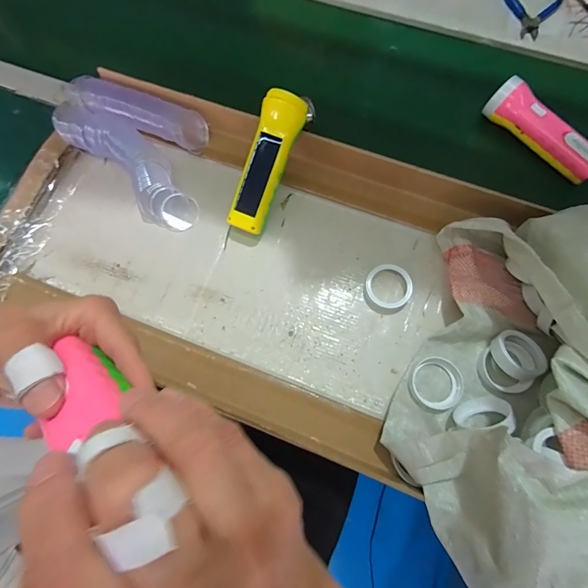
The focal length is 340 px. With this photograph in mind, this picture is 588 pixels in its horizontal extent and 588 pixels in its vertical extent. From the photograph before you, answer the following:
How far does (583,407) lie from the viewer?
10.00 inches

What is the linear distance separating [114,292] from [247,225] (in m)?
0.182

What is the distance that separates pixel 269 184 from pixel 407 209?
17.6 centimetres

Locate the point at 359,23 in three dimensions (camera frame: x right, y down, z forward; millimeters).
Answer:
(107, -439, 556)

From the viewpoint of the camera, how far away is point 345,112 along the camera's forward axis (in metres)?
0.526

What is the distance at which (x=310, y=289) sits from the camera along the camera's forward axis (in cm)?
41.1

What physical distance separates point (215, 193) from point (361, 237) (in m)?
0.197

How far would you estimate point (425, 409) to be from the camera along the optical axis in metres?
0.366

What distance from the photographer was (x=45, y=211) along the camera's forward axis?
443mm

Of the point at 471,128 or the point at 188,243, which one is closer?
the point at 188,243

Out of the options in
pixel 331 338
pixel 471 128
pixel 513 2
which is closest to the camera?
pixel 331 338

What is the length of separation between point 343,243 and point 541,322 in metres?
0.233

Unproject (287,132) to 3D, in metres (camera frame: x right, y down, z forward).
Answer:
(-0.007, -0.184, 0.392)

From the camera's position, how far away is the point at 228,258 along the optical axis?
16.88 inches

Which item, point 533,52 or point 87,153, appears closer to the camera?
point 87,153

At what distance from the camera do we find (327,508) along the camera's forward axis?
1.376 ft

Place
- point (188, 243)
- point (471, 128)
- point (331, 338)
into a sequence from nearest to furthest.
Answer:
point (331, 338), point (188, 243), point (471, 128)

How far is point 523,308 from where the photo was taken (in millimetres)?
380

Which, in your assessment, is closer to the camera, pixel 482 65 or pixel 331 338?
pixel 331 338

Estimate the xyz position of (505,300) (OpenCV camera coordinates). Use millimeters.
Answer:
(234, 7, 378)

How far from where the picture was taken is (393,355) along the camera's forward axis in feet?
1.282

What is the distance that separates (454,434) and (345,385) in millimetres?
119

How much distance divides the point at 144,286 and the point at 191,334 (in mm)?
87
